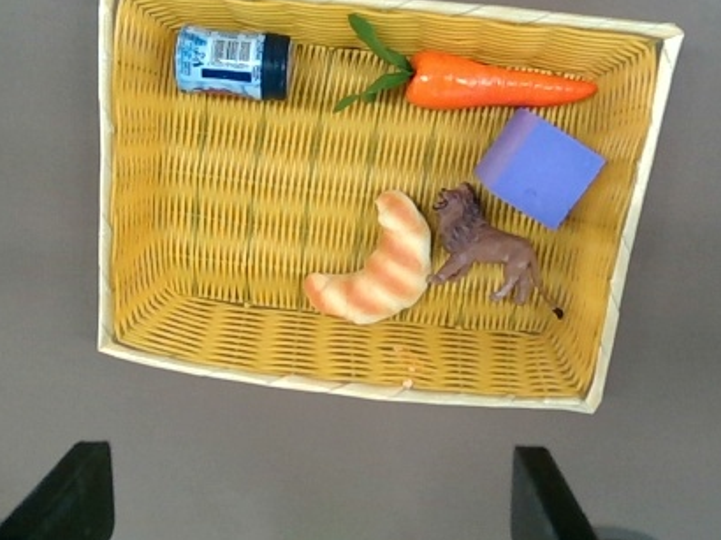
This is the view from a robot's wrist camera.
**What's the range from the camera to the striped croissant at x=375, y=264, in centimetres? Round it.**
53cm

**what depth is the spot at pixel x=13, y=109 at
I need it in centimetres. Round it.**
53cm

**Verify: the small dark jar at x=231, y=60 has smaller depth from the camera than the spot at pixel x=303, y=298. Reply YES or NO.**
YES

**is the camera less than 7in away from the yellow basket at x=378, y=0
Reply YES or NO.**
NO

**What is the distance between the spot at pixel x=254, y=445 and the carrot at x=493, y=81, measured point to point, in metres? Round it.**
0.38m

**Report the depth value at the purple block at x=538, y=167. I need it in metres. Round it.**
0.47m

